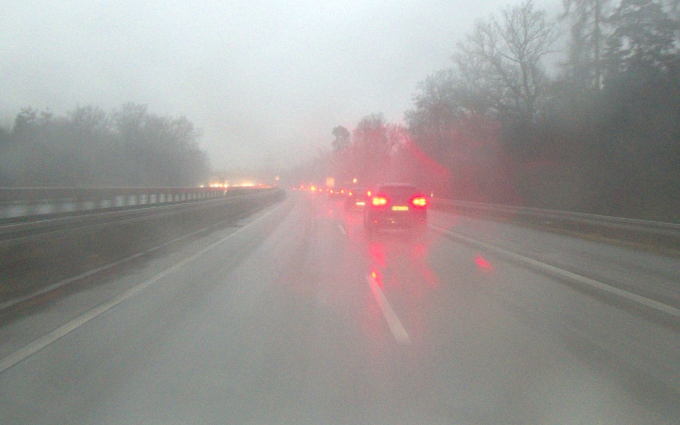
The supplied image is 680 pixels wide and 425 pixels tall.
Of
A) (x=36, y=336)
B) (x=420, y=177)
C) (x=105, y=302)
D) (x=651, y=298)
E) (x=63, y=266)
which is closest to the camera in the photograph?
(x=36, y=336)

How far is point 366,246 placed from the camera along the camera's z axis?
23473 mm

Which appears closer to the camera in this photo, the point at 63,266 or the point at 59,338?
the point at 59,338

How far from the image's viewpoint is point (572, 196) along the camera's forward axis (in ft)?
128

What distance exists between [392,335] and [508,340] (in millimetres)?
1177

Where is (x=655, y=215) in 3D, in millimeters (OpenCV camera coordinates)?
(12531, 107, 30788)

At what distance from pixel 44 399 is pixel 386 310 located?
480 cm

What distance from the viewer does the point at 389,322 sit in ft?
28.4

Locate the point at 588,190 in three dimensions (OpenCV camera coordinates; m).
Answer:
(12.19, -1.03, 38.16)

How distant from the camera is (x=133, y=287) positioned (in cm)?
1146

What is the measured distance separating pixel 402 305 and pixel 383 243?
13.7 m

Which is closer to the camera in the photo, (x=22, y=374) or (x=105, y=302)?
(x=22, y=374)

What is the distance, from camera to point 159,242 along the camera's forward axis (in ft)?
60.2

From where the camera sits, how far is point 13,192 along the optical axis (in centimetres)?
1193

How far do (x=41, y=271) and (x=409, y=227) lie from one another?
522 inches

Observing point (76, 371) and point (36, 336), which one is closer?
point (76, 371)

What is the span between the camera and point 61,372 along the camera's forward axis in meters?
6.39

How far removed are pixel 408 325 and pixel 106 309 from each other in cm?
378

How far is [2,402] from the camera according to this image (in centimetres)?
554

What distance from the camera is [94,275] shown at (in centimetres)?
1245

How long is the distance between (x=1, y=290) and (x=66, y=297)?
104 cm

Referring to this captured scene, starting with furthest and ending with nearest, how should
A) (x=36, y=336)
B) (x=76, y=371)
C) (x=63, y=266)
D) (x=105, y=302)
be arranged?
(x=63, y=266) > (x=105, y=302) > (x=36, y=336) > (x=76, y=371)

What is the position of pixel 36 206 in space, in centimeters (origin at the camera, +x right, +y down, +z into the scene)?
(-513, -10, 1347)
